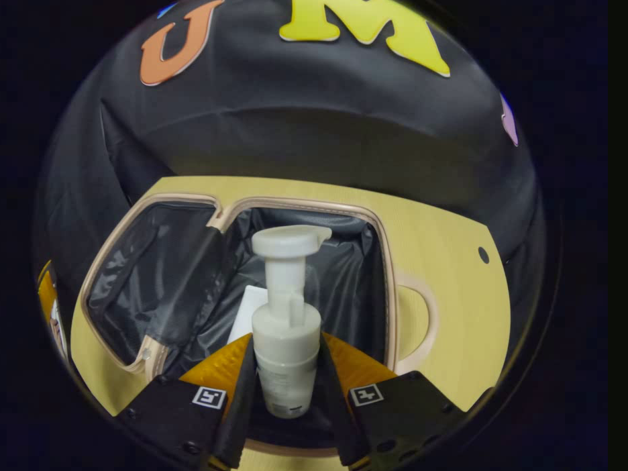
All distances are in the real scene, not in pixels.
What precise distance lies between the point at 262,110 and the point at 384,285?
0.499 m

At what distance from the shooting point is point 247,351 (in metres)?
0.103

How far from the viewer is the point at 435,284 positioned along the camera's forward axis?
326 mm

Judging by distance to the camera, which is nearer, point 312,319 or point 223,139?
point 312,319

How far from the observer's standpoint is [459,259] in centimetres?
37.0

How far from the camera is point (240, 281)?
286mm

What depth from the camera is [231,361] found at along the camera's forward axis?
9.1 centimetres

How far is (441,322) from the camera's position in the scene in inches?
10.81

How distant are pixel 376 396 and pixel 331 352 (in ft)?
0.162

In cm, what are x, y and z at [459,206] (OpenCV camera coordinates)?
(45.0, -11.0, 56.9)

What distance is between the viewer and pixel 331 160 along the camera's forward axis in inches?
21.77

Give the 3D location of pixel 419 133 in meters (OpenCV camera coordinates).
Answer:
(0.259, -0.278, 0.434)

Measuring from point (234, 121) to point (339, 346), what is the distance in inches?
22.70

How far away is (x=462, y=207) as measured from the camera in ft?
1.860

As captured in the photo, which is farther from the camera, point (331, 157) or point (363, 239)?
point (331, 157)

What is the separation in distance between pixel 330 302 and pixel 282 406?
0.187 m

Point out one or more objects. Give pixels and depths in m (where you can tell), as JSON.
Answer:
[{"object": "open suitcase", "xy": [151, 276]}, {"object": "white pump bottle", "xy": [286, 330], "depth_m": 0.089}, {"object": "white tube", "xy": [249, 313]}]

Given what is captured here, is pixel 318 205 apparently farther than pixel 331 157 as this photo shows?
No
